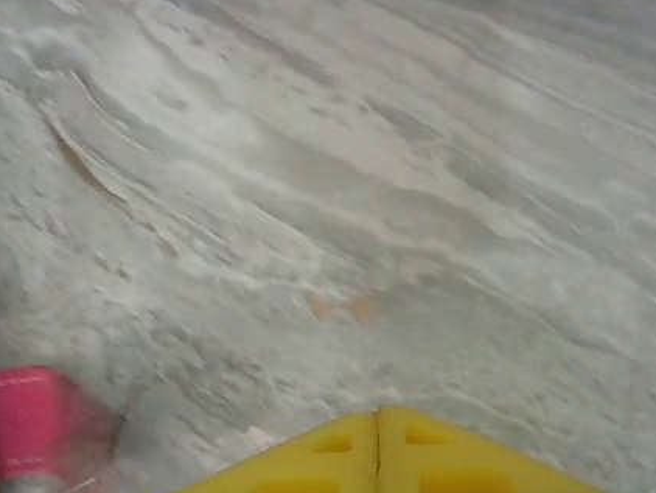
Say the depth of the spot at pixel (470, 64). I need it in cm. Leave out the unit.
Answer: 9.9
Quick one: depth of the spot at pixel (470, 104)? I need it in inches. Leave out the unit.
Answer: 3.9
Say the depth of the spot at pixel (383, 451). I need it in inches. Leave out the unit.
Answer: 3.0
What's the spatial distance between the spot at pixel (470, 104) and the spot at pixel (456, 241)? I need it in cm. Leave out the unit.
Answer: 2.3
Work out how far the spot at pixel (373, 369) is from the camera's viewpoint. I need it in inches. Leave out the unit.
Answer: 4.2
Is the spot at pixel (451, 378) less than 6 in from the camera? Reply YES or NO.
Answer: YES
